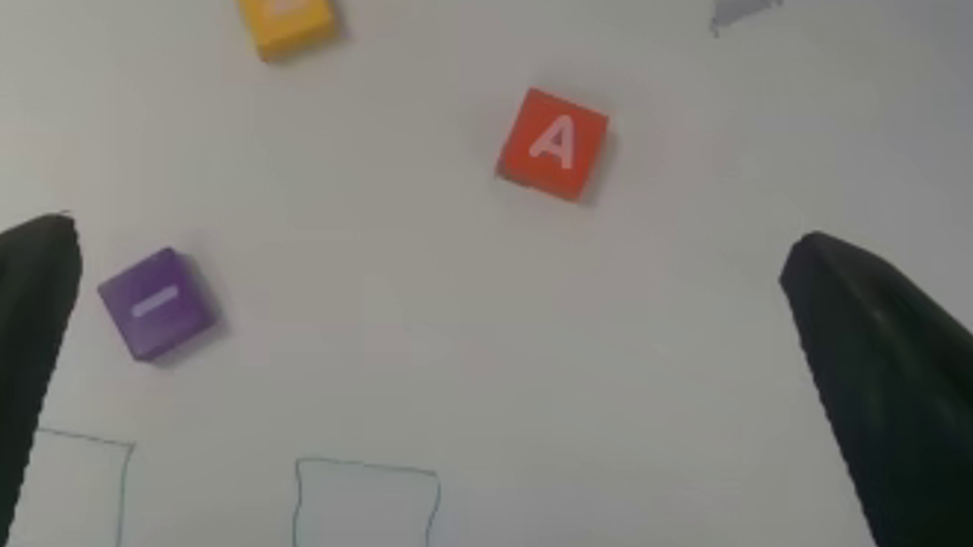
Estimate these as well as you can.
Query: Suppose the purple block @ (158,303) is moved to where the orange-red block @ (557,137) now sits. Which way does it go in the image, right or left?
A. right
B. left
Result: A
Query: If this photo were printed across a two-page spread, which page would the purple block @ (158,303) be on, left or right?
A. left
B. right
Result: A
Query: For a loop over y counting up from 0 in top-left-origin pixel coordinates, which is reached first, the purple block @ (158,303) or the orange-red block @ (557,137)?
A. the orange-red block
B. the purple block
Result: A
